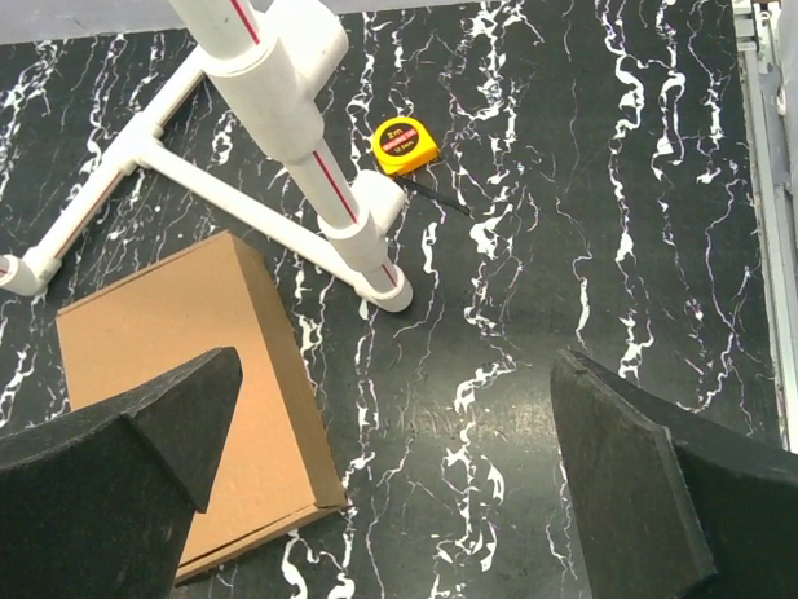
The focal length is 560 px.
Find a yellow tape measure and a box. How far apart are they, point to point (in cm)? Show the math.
Yellow tape measure: pixel (405, 149), depth ≈ 55.6 cm
Box: pixel (195, 304), depth ≈ 49.3 cm
Gap across the image ≈ 23.8 cm
Depth gap = 55.6 - 49.3 = 6.3 cm
Total distance = √(gap across the image² + depth gap²) = √(23.8² + 6.3²) = 24.6 cm
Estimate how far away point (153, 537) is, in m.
0.100
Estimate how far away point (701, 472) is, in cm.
7.1
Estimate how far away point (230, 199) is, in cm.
56.8
